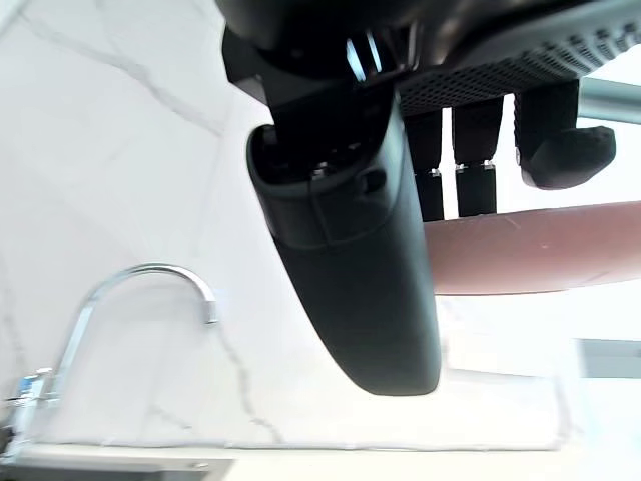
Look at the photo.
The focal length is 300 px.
Q1. Next: the spot at (211, 435) or the spot at (190, 194), which is closer to the camera?
A1. the spot at (211, 435)

Q2. Is the distance from the camera to the spot at (167, 143) greater than the distance to the spot at (8, 285)? Answer yes or no.
A2. yes

Q3. Checking: how far is the spot at (549, 239) from my camera right now?
A3. 8.8 centimetres

Q4. How far away does the spot at (59, 181) sit from the point where this was shot?
A4. 45.8 centimetres

Q5. Find the distance between the spot at (549, 239) and the spot at (190, 194).
A5. 51.6 centimetres

Q6. What's the as-the-crow-flies distance from the spot at (211, 435) to the spot at (51, 325)?
A6. 26.8 centimetres

Q7. Depth to the spot at (51, 325), please.
A7. 41.1 centimetres

Q8. Give the 3D distance separating the spot at (167, 143) and the spot at (8, 285).
A8. 30.2 centimetres

